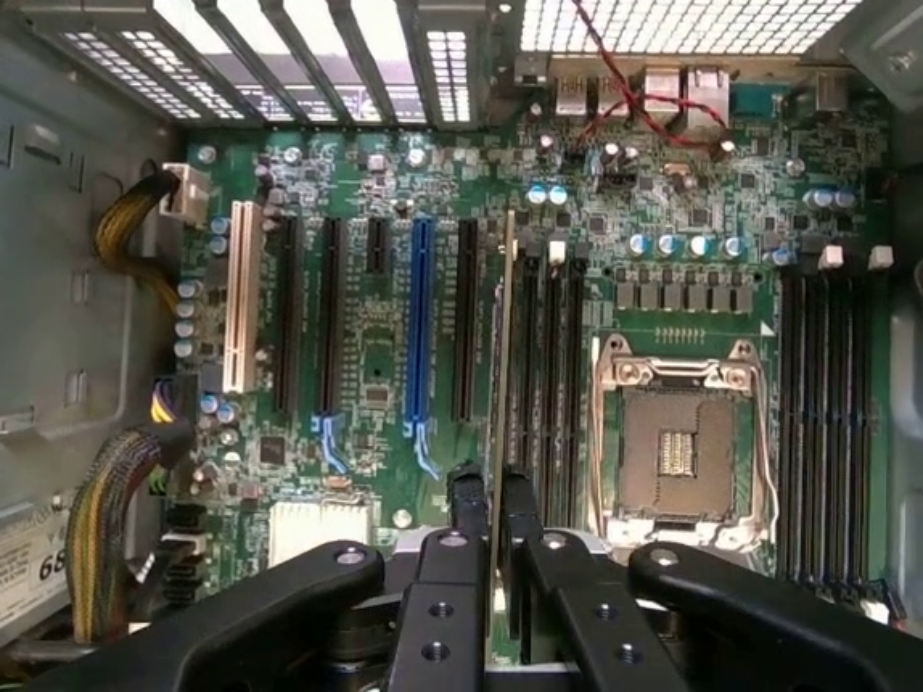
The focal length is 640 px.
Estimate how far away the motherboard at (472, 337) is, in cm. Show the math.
True size: about 31.6 cm
Endpoints: (179, 340), (887, 334)
Size in pixels = sqrt((887 - 179)^2 + (340 - 334)^2) = 708 px
Distance = focal length * true size / size in pixels = 640 * 31.6 / 708 = 28.6 cm
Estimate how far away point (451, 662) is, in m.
0.07
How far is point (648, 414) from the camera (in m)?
0.28
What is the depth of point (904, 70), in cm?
21.3
